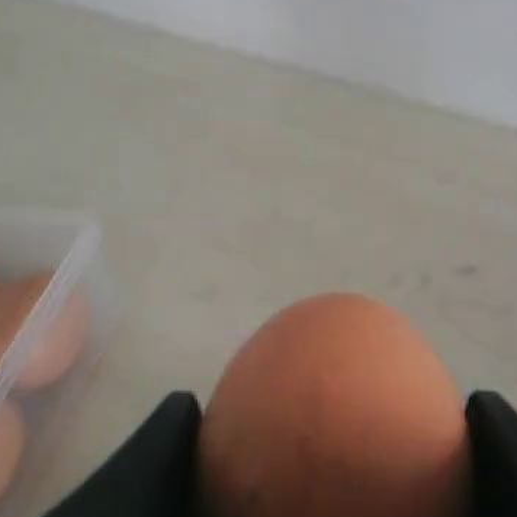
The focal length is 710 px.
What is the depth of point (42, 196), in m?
0.442
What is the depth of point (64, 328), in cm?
29.9
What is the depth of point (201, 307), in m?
0.359
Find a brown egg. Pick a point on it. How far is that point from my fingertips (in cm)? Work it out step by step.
Where the fingertips would meet: pixel (334, 444), depth ≈ 12.0 cm
Brown egg: pixel (334, 493), depth ≈ 9.0 cm
Forward = object depth - fingertip depth = 9.0 - 12.0 = -3.0 cm
Right of the fingertips ≈ 0.0 cm
Down from the fingertips ≈ -0.2 cm
Distance = √(forward² + right² + down²) = √((-3.0)² + 0.0² + (-0.2)²) = 3.0 cm
